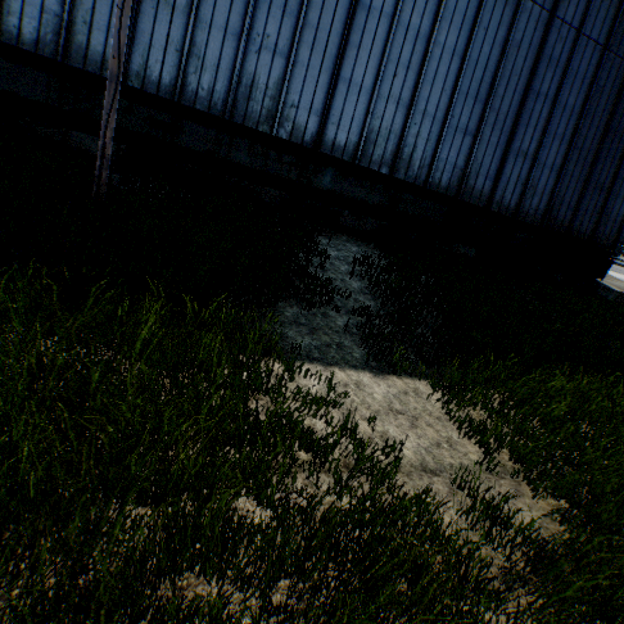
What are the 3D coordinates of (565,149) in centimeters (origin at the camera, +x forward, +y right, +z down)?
(1579, 1010, -647)

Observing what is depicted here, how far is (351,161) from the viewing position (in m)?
13.5

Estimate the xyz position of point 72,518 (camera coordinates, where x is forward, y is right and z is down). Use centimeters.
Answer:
(299, -167, 143)

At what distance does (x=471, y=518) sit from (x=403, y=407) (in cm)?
181

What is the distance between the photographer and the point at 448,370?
685cm

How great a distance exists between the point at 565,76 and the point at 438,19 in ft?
18.9

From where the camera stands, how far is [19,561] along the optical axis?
256 cm

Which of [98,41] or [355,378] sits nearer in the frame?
[355,378]

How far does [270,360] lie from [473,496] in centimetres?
285

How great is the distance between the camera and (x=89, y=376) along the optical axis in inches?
147

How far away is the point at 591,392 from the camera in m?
7.60

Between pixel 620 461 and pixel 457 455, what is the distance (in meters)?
2.62

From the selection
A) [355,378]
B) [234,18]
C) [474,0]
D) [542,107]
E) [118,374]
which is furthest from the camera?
[542,107]

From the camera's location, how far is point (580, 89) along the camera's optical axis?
49.9ft

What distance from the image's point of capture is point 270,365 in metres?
5.64

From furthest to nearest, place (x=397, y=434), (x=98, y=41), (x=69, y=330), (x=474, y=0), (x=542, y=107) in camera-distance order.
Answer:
(x=542, y=107)
(x=474, y=0)
(x=98, y=41)
(x=397, y=434)
(x=69, y=330)

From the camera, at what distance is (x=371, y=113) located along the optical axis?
13.2 meters

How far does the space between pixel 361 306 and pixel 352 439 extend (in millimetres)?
3784

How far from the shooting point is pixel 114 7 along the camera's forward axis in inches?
416

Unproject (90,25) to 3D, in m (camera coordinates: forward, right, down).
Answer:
(10.55, -5.78, -7.51)

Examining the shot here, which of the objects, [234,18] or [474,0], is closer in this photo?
[234,18]

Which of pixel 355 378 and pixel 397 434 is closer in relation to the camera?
pixel 397 434

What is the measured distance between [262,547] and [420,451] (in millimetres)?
2549
